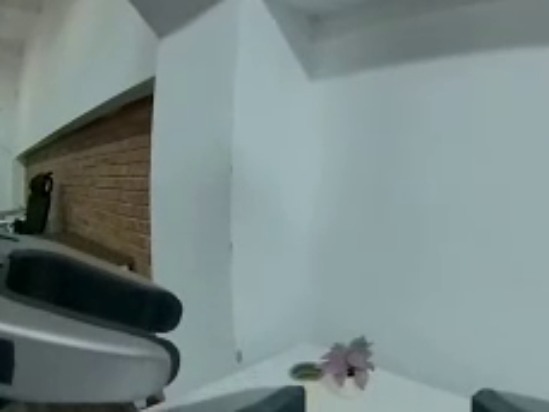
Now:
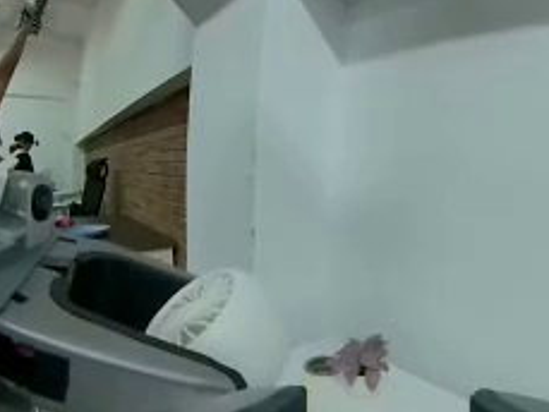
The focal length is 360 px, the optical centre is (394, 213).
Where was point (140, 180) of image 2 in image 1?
[88, 195]
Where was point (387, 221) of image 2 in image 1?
[359, 230]
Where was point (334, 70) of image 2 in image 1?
[303, 85]
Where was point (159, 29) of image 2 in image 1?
[113, 39]
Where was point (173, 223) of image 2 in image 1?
[128, 240]
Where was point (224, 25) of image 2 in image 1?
[191, 38]
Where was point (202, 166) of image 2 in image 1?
[169, 180]
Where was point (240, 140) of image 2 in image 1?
[213, 153]
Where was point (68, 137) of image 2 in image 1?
[7, 150]
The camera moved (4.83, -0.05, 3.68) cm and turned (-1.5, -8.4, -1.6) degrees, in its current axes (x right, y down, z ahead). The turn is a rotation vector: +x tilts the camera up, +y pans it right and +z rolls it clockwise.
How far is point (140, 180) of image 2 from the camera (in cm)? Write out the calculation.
In image 1: (88, 195)
Lens distortion: too large to triangulate
Depth by eye ≈ 194.9 cm
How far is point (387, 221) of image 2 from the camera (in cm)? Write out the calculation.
In image 1: (359, 230)
Lens distortion: small
With the camera's turn undone = (359, 230) rotated by (1.5, 8.4, 1.6) degrees = (412, 220)
Disparity in x = 412 - 387 = 25 px
Pixels from centre = 412 - 394 = 18 px
Depth = (focal length · move right - pixels from centre · move ahead) / disparity = (360 · 4.83 - 18 · 3.68) / 25 = (1738.8 - 66.24) / 25 = 1672.56 / 25 = 66.9 cm
